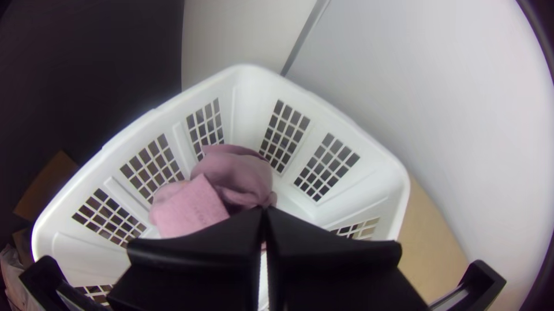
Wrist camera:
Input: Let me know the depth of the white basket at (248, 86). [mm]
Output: 406 millimeters
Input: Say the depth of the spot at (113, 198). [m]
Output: 0.273 meters
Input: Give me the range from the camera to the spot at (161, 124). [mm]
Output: 297 millimeters
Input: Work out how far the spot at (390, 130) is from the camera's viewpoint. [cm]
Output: 46.5 centimeters
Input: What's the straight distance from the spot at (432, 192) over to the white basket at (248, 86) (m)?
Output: 0.620 meters
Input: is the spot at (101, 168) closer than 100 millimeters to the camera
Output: No
